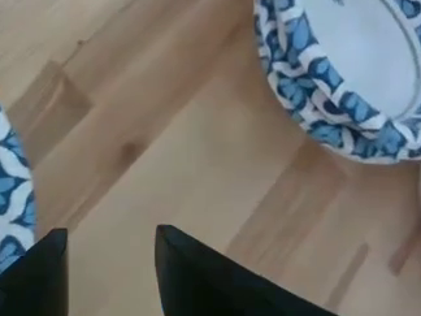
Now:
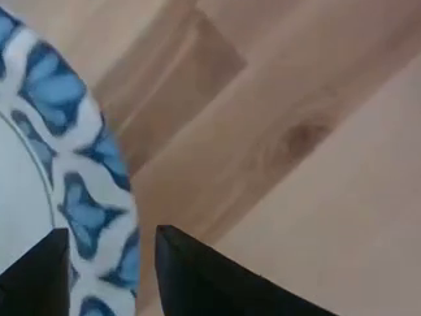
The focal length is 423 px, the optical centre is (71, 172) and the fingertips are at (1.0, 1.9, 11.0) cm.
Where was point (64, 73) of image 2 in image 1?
out of view
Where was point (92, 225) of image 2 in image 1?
[5, 190]
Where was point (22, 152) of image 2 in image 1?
out of view
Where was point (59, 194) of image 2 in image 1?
out of view
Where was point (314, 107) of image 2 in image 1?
[134, 132]
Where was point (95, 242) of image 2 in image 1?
[8, 200]
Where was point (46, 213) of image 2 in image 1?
out of view
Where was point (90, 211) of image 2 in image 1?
[4, 180]
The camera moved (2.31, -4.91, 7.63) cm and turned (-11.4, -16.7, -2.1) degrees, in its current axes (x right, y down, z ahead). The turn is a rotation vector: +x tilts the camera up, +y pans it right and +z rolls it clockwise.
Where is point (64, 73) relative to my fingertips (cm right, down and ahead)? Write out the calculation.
In image 1: out of view, so can't triangulate
Depth by eye ≈ 12.3 cm
Right of the camera = (x − centre x) × depth / focal length = (64 − 71) × 12.3 / 423 = -0.2 cm
Down from the camera = (y − centre y) × depth / focal length = (73 − 172) × 12.3 / 423 = -2.9 cm
From the fingertips = (right, down, depth) − fingertips = (-0.2, -2.9, 12.3) − (1.0, 1.9, 11.0) = (-1.2, -4.8, 1.3) cm
Between the fingers? no
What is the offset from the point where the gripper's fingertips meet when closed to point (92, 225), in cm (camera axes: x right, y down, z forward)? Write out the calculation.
In image 1: (5, 190)
Lens distortion: small
Corrected for the turn = (5, 190) rotated by (11.4, 16.7, 2.1) degrees = (130, 105)
Parallax in y = 105 − 225 = -120 px
Pixels from centre = 105 − 172 = -67 px
Depth = (focal length × move down − pixels from centre × move ahead) / parallax = (423 × (-4.91) − (-67) × 7.63) / (-120) = (-2076.93 − (-511.21)) / (-120) = -1565.72 / (-120) = 13.0 cm
Right of the camera = (x − centre x) × depth / focal length = (92 − 71) × 13.0 / 423 = 0.6 cm
Down from the camera = (y − centre y) × depth / focal length = (225 − 172) × 13.0 / 423 = 1.6 cm
From the fingertips = (right, down, depth) − fingertips = (0.6, 1.6, 13.0) − (1.0, 1.9, 11.0) = (-0.4, -0.3, 2.0) cm
Between the fingers? no
